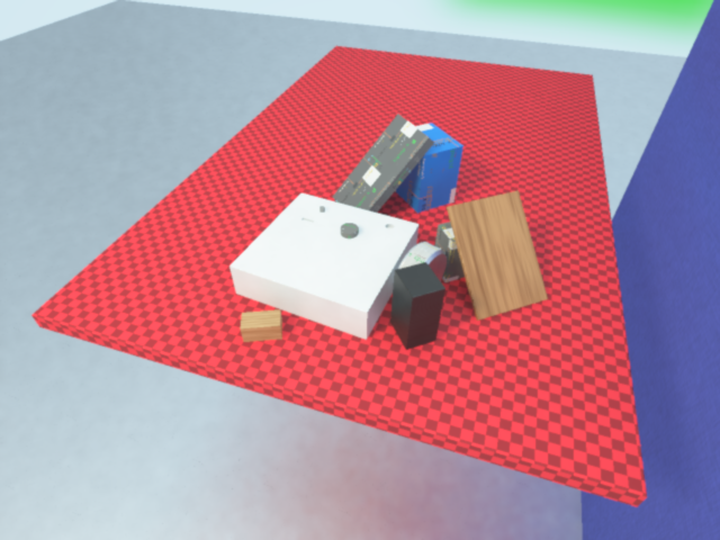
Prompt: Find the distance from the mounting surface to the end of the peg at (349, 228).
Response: 0.010 metres

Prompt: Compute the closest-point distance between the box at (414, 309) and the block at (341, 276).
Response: 0.018 metres

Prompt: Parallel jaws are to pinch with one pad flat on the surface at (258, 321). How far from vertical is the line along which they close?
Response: 1 deg

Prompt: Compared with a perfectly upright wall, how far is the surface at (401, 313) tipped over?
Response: 0 deg

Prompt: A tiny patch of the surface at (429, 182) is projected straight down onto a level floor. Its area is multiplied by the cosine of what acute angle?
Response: 90 deg

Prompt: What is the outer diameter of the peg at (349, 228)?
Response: 0.028 metres

